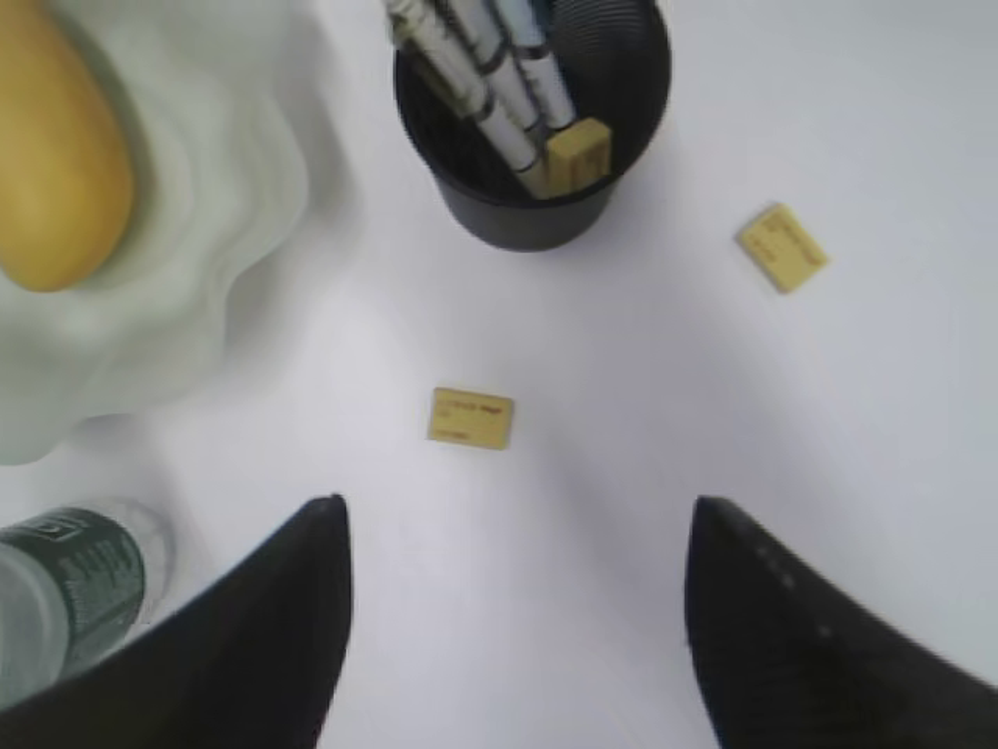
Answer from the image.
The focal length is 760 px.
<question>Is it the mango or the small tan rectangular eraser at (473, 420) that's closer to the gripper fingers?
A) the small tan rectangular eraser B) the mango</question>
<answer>A</answer>
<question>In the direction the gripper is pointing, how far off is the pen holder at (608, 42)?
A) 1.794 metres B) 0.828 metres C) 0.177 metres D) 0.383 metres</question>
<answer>C</answer>
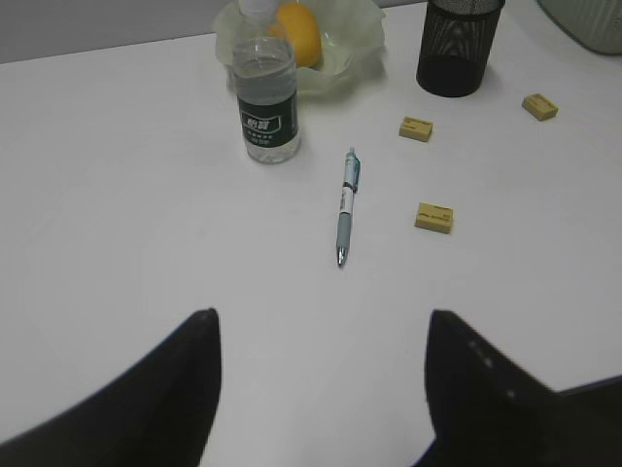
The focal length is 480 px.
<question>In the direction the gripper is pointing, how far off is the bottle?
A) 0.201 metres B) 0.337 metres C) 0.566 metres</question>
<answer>B</answer>
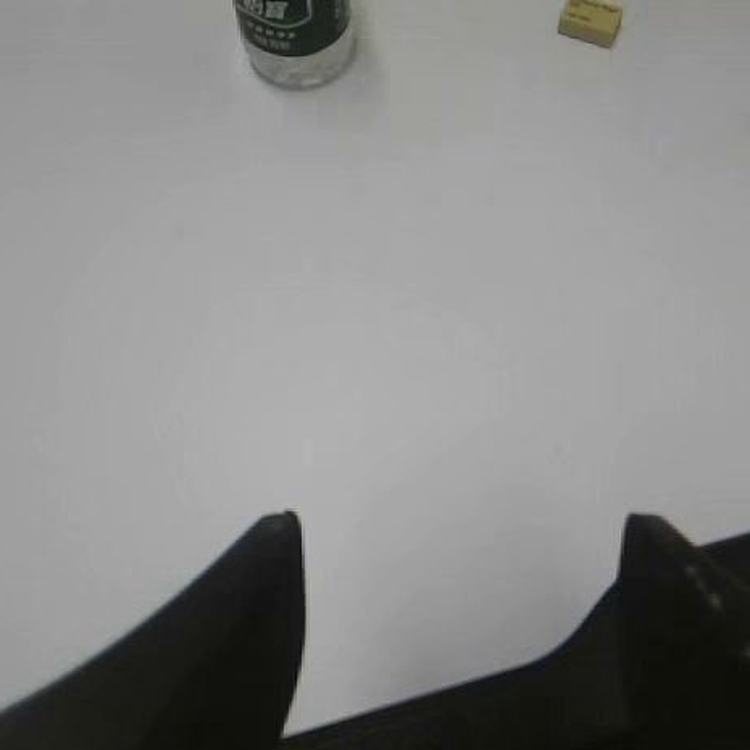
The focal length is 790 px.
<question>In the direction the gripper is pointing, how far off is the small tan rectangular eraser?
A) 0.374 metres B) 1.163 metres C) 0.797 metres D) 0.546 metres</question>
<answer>A</answer>
